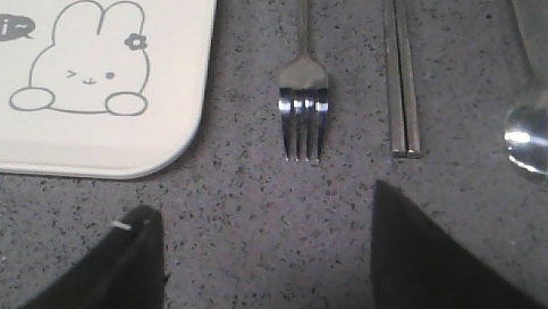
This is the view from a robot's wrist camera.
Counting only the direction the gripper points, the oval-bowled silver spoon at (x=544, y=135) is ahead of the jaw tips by 5.7 in.
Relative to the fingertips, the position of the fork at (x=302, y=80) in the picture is higher.
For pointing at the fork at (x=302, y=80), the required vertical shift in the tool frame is down.
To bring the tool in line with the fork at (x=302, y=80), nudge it right.
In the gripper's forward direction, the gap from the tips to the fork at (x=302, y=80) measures 6.3 in.
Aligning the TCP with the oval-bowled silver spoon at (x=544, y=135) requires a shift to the right.
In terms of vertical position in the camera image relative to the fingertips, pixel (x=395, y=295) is further down.
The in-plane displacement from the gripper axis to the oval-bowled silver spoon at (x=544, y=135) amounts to 5.1 in to the right and 1.7 in down.
